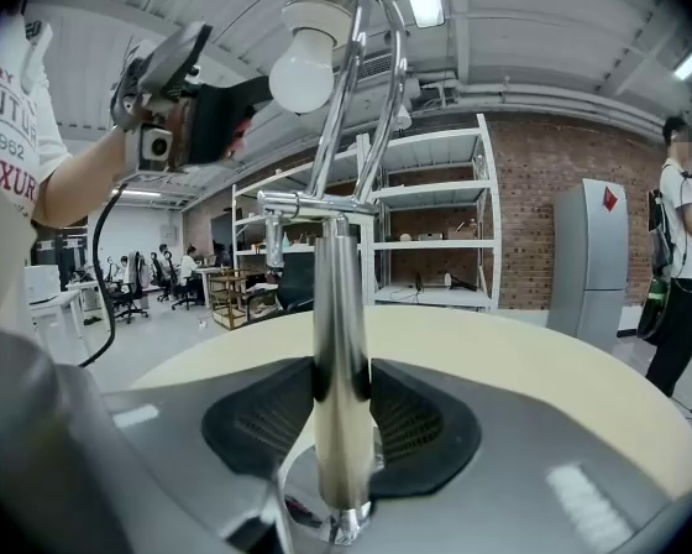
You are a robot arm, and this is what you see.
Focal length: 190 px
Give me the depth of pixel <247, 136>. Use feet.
7.0 feet.
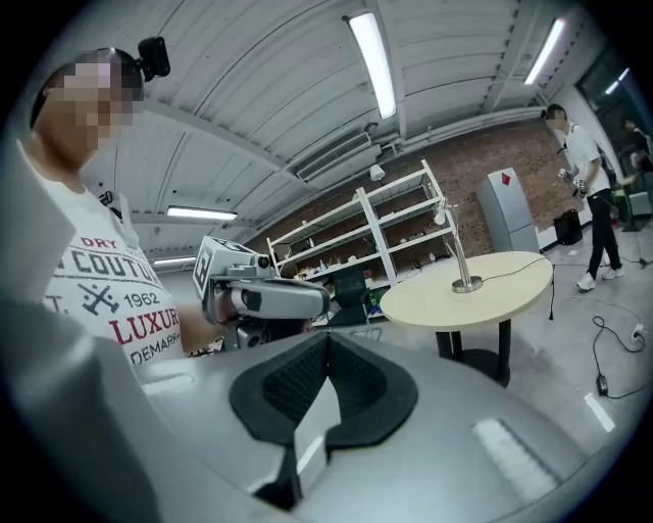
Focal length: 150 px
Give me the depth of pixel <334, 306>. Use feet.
8.3 feet.
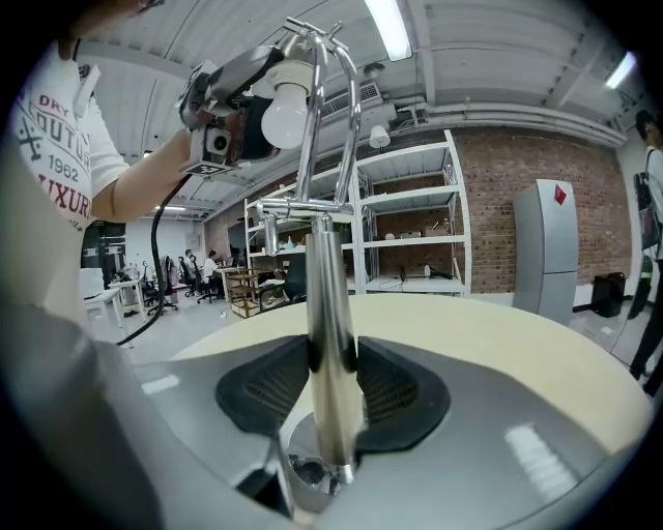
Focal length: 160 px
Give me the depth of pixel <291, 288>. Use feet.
4.9 feet.
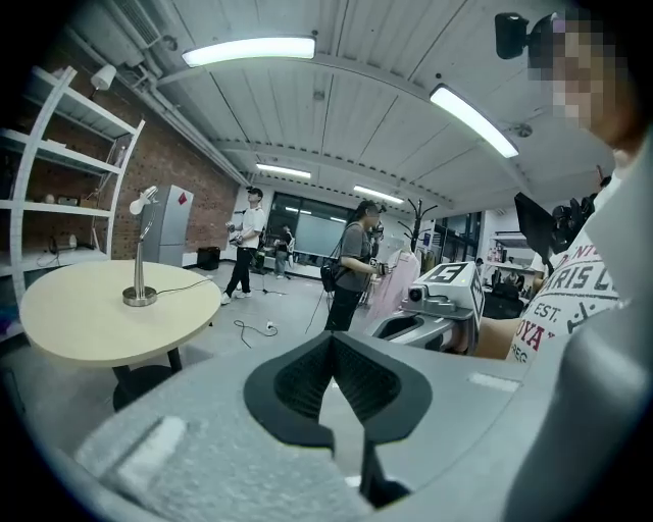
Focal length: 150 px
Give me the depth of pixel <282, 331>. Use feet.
5.4 feet.
